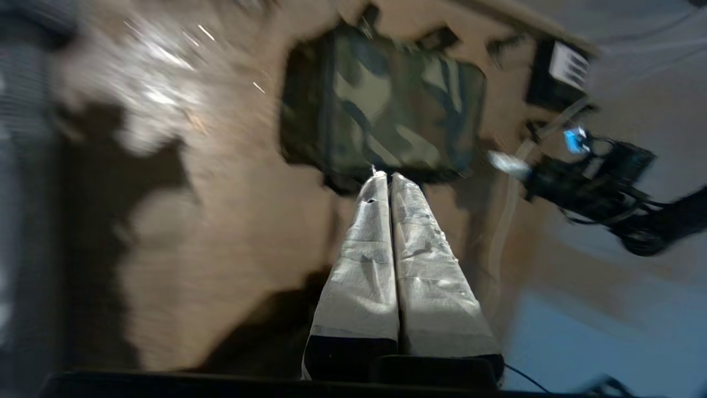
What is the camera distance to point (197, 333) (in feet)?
2.10

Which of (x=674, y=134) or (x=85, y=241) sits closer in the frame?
(x=85, y=241)

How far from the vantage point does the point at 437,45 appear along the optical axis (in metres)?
0.79

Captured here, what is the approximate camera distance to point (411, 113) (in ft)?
1.90

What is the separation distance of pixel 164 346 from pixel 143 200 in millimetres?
259

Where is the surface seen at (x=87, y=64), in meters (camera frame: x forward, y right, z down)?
(0.496, -0.372, -0.195)

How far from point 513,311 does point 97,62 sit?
122.9cm

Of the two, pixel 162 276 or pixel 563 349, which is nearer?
pixel 162 276

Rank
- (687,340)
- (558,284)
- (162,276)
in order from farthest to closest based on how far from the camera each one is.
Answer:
(558,284), (687,340), (162,276)

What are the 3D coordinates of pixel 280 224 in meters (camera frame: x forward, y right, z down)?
(0.682, -0.140, 0.038)

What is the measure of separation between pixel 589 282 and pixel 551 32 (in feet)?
2.21

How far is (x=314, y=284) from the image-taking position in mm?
743

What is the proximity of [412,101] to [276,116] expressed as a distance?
0.24 m

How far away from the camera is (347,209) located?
0.74 metres

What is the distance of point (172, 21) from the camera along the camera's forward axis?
1.765 feet

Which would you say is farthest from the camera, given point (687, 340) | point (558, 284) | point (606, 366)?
point (558, 284)

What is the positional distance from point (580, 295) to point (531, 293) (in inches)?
5.93

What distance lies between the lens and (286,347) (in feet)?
2.43

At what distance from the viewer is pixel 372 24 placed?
26.48 inches

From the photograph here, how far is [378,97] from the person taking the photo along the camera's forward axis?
0.54 meters

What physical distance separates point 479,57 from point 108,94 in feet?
2.52

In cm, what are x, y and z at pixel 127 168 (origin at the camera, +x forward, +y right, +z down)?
(54.0, -34.4, -5.5)
